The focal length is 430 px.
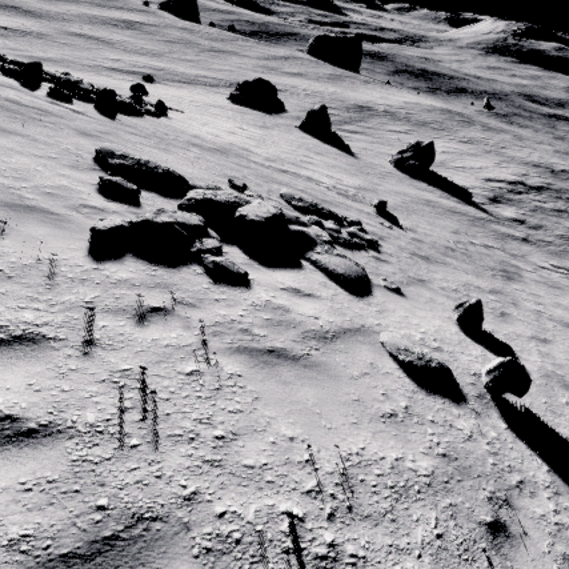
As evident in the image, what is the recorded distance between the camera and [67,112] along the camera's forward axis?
12.8 meters

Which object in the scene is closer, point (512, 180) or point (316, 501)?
point (316, 501)

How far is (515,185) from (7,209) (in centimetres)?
3147

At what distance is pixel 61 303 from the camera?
475cm

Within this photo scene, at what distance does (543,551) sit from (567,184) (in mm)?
37217

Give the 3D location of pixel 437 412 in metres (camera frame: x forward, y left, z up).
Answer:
(5.01, -1.89, -1.56)

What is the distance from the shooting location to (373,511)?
3.47 meters

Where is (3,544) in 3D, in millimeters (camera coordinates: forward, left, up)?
(2573, 1507, -1419)

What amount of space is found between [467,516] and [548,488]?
148cm

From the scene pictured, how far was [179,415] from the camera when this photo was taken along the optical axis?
3.76 metres

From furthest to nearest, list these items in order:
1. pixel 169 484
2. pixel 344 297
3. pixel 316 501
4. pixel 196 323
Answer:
pixel 344 297 > pixel 196 323 > pixel 316 501 > pixel 169 484

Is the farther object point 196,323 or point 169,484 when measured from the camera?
point 196,323

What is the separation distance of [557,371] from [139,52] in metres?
63.6

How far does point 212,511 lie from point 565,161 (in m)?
50.6

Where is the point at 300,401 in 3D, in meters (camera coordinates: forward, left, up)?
(4.37, -0.19, -1.19)

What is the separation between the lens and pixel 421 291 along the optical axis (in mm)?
9345

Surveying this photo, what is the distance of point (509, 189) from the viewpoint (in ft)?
91.8

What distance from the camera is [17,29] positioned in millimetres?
55932

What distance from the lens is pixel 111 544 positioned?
2.70 m

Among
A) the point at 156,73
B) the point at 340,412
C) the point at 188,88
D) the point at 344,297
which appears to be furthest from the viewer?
the point at 156,73

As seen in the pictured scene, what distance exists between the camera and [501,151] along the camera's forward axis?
38.8 m

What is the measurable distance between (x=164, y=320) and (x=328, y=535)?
2855 mm

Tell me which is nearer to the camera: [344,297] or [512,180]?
[344,297]
